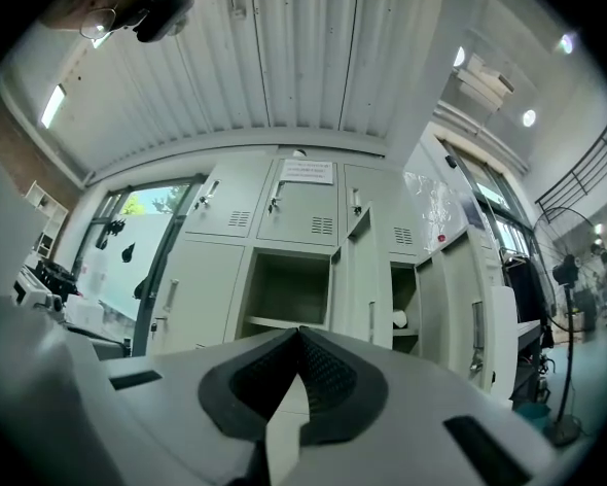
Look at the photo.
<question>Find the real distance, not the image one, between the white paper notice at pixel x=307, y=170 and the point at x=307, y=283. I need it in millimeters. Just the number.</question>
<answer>469</answer>
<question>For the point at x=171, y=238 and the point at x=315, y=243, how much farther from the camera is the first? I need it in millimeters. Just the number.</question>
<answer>825</answer>
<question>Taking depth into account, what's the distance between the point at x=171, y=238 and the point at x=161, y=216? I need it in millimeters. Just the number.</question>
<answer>488</answer>
